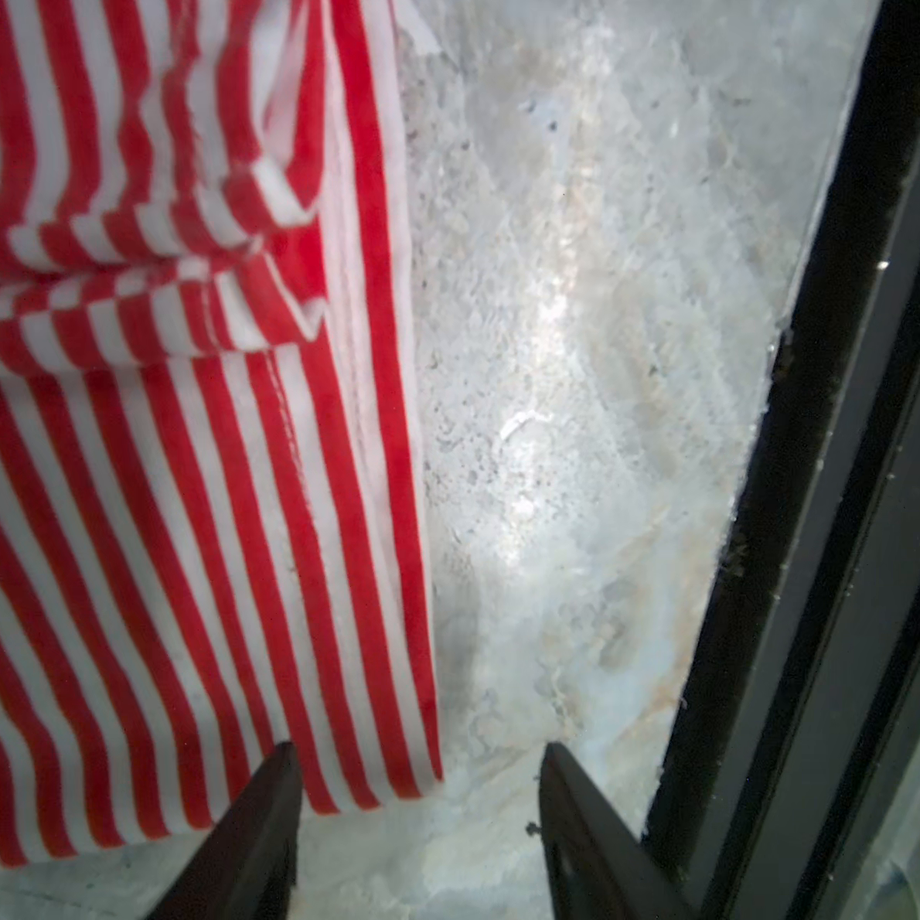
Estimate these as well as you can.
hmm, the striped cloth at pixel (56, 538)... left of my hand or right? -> left
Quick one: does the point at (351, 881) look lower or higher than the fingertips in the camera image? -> lower
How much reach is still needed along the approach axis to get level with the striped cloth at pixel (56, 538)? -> around 2.1 cm
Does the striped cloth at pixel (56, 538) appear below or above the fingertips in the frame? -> above
